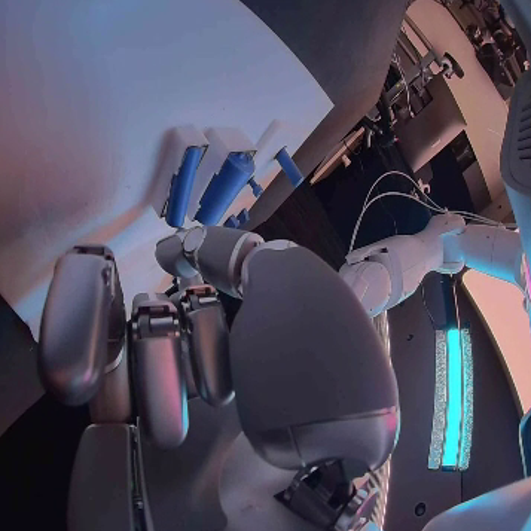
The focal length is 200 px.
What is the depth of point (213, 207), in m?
0.16
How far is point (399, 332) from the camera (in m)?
2.18
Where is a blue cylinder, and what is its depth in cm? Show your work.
Pixel: (237, 168)
Edge pixels: (212, 178), (236, 196)
Size in the image = √((236 − 212)² + (196 − 178)²) = 30 px
True size ≈ 2.1 cm
Distance from the camera = focal length × true size / size in the image = 200 × 2.1 / 30 = 14.0 cm
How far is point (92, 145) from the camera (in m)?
0.07
